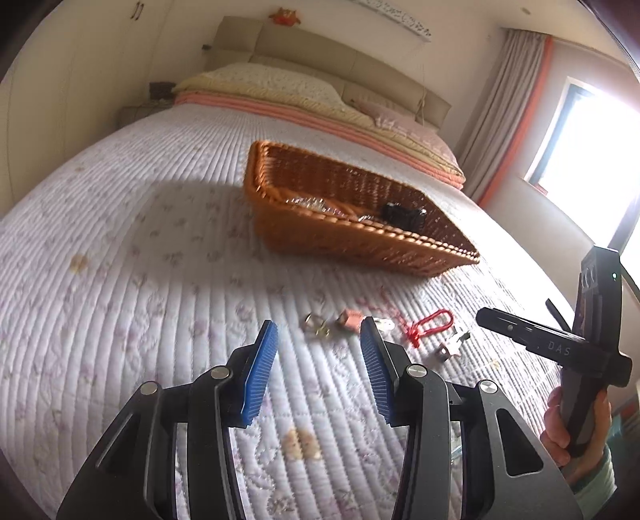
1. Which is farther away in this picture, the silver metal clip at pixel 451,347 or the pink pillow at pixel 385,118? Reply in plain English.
Probably the pink pillow.
